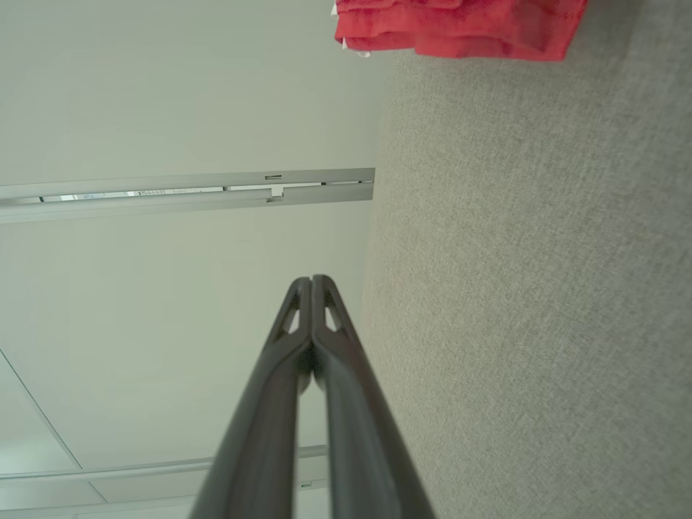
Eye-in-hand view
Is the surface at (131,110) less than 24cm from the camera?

no

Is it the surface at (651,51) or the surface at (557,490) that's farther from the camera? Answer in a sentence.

The surface at (557,490) lies farther out.

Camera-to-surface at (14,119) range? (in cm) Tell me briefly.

50.3cm from the camera.

